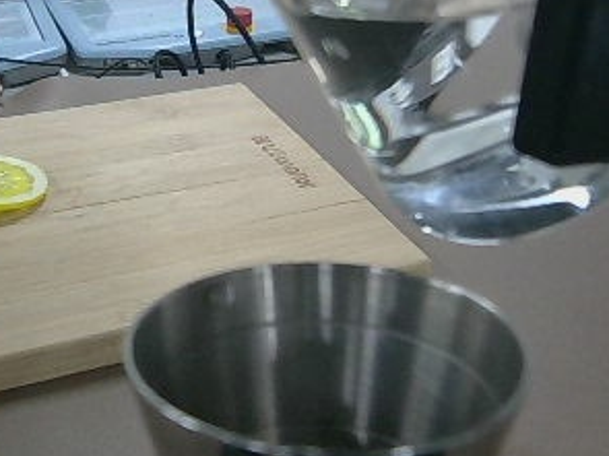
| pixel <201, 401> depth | 19 cm |
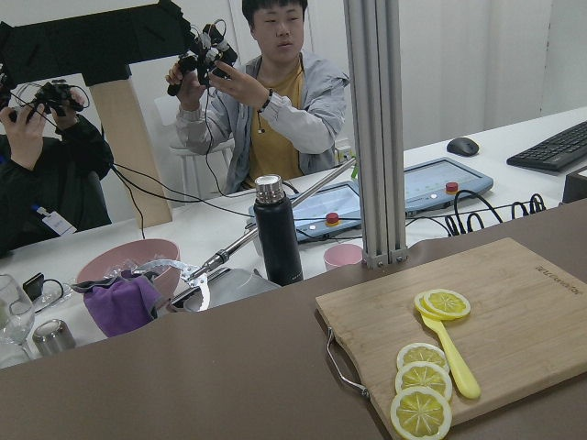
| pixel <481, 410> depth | 42 cm |
